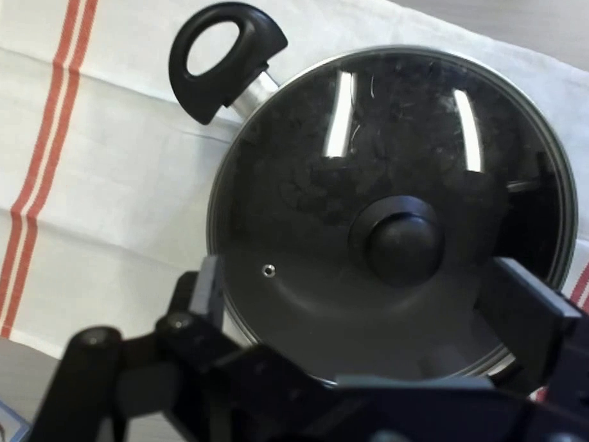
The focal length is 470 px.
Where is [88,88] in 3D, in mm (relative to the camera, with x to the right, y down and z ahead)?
(-191, -123, 426)

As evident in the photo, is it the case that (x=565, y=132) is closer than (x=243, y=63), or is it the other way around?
(x=243, y=63)

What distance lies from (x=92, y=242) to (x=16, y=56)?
0.186 metres

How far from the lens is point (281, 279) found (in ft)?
1.170

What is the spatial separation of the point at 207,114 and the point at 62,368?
27.3cm

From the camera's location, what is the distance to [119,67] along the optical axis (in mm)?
422

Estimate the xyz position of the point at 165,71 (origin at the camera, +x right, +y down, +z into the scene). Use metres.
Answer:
(-0.118, -0.136, 0.422)

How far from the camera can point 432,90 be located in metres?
0.321

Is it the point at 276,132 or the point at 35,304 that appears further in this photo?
the point at 35,304

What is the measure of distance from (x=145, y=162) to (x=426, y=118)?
0.836ft

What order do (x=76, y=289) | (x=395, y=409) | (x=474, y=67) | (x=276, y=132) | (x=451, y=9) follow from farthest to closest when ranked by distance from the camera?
(x=76, y=289) → (x=451, y=9) → (x=276, y=132) → (x=474, y=67) → (x=395, y=409)

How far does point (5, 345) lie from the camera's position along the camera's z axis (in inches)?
18.36

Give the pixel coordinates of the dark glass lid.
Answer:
(331, 202)

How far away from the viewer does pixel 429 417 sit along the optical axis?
90mm

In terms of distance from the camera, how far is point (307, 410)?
0.267 feet

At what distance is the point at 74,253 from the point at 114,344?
1.282 feet

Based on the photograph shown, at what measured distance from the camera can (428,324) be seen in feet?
1.185

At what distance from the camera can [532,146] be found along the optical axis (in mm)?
315
